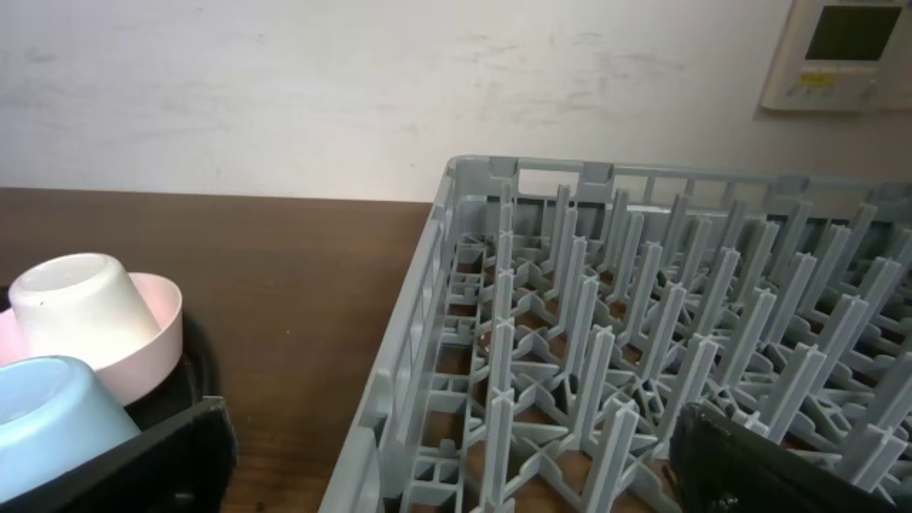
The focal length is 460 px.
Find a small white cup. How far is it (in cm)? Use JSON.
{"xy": [83, 315], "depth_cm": 27.7}
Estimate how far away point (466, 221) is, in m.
0.49
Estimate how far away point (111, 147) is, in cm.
61.0
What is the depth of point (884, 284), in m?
0.38
